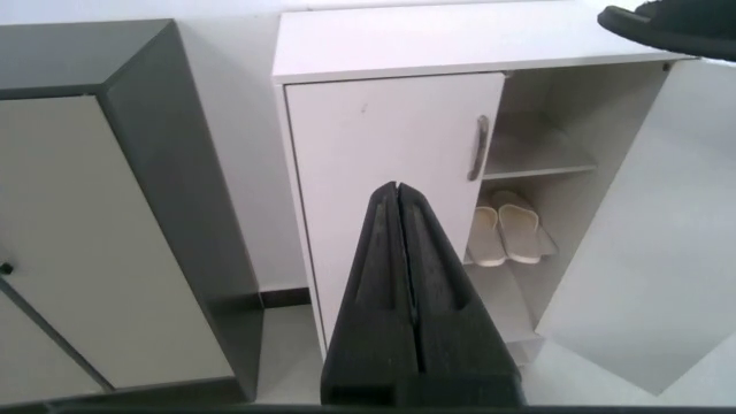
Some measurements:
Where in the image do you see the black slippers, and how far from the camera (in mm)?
I can't see the black slippers here.
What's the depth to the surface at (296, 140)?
The surface at (296, 140) sits about 402 mm away.
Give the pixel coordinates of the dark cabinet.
(138, 138)
